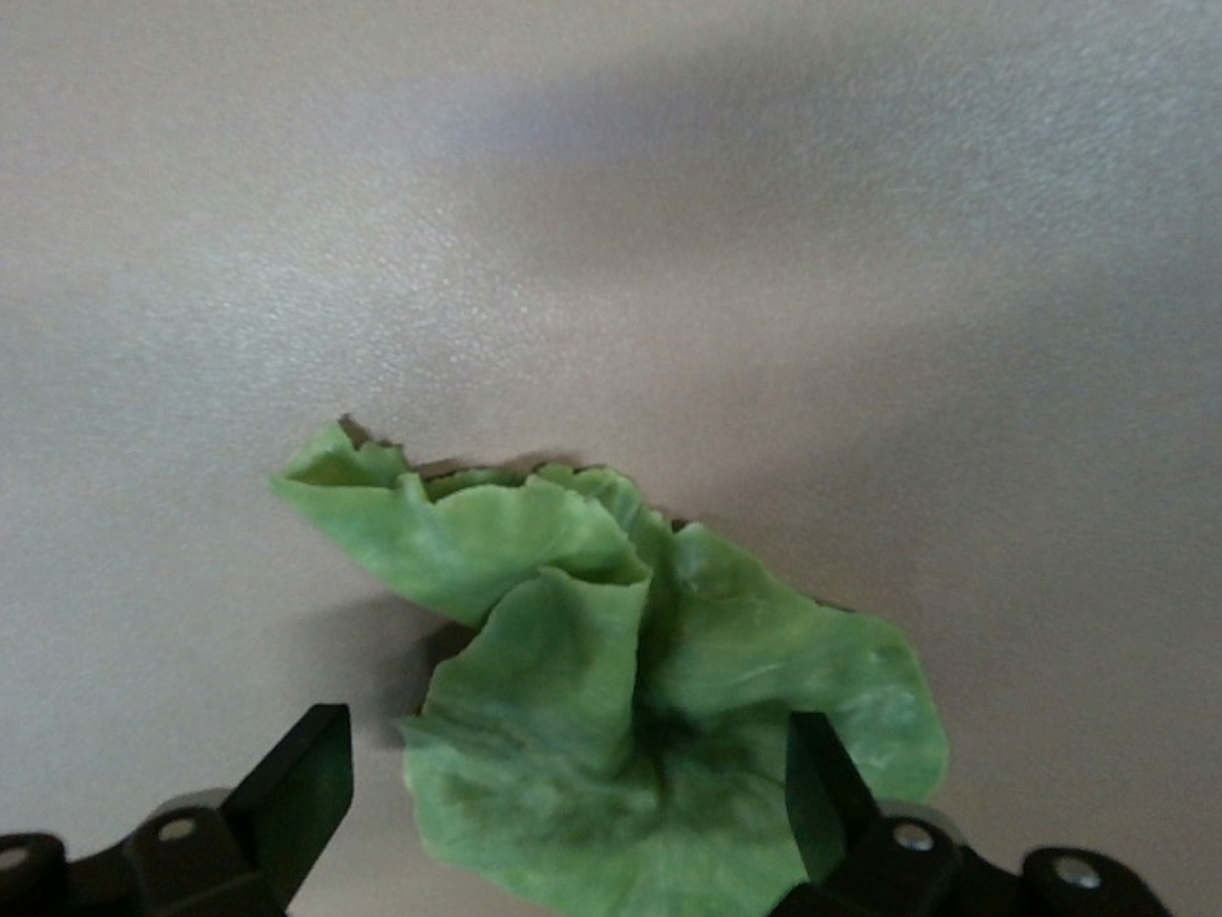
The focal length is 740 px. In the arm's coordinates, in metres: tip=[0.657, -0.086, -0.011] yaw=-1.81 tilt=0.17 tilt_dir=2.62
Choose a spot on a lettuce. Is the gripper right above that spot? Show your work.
Lettuce: at (611, 698)
Going straight down, the gripper lands at: (570, 746)
Gap right in the image ≈ 0.011 m
Gap up in the image ≈ 0.024 m
Image right, in the arm's axes = (cos(yaw), sin(yaw)) = (cos(-1.81), sin(-1.81)) = (-0.237, -0.972)
Image up, in the arm's axes = (-sin(yaw), cos(yaw)) = (0.972, -0.237)
Move = gap right × image right + gap up × image up = 0.011 × (-0.237, -0.972) + 0.024 × (0.972, -0.237) = (0.021, -0.016) m
Target = tip + move = (0.657, -0.086) + (0.021, -0.016) = (0.678, -0.102) m
Length of the move = √(0.021² + (-0.016)²) = 0.026 m
Lined up (within 0.02 m)? 0.026 ≥ 0.02, so no
